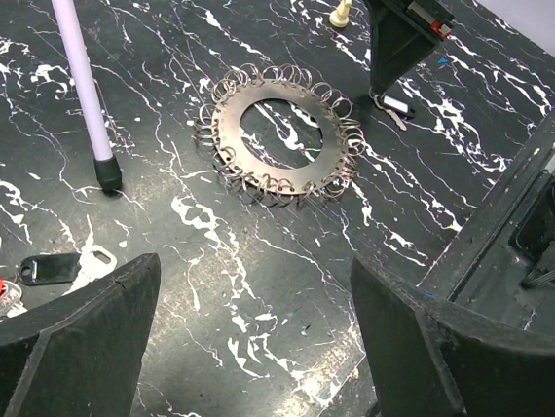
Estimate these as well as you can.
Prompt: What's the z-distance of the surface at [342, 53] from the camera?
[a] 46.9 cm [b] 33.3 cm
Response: a

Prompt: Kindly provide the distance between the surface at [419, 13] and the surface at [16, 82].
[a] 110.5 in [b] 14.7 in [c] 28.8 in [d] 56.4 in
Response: b

